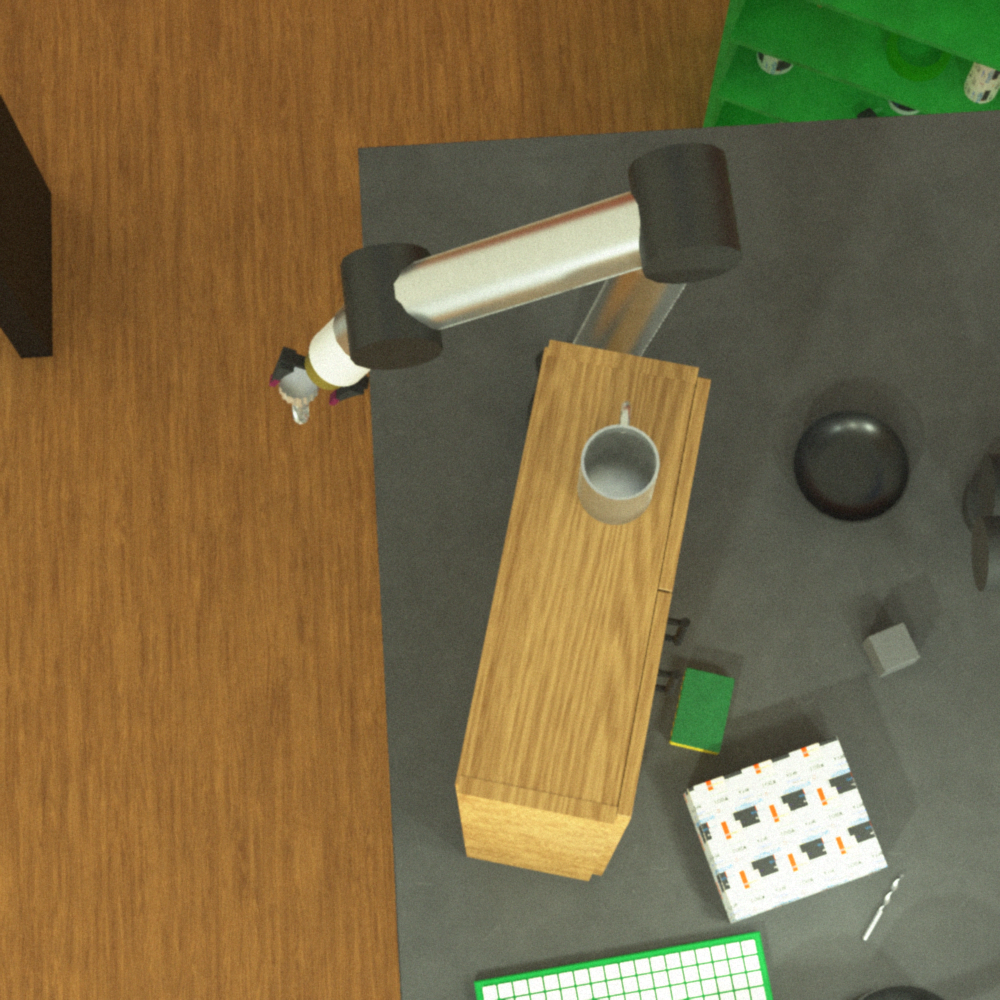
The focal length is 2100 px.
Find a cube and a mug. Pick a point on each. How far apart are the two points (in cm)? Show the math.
Cube: at (891, 649), depth: about 265.3 cm
Mug: at (618, 472), depth: about 211.8 cm
Gap across the image: about 43.3 cm
Depth gap = 265.3 - 211.8 = 53.5 cm
Total distance = sqrt(gap across the image^2 + depth gap^2) = sqrt(43.3^2 + 53.5^2) = 68.8 cm
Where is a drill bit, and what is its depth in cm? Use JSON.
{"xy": [881, 909], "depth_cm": 261.1}
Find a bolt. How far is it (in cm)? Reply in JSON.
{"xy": [298, 393], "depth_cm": 248.4}
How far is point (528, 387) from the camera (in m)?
2.797
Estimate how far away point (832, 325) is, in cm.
282.0
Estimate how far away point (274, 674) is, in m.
3.577
